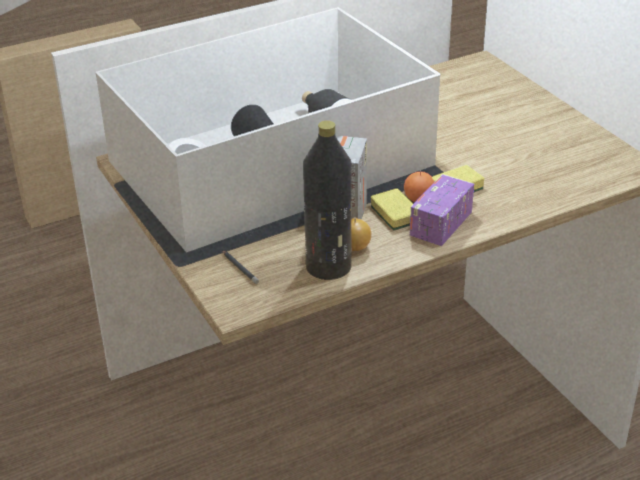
estimated depth of the sponge at x=392, y=208: 7.1 feet
camera depth of the box at x=441, y=210: 6.9 feet
sensor-to-bottle at x=327, y=206 distance: 6.4 feet
the pen at x=241, y=267 camera depth: 6.7 feet
greater camera distance (pixel x=450, y=274, pixel x=529, y=88): pixel x=450, y=274
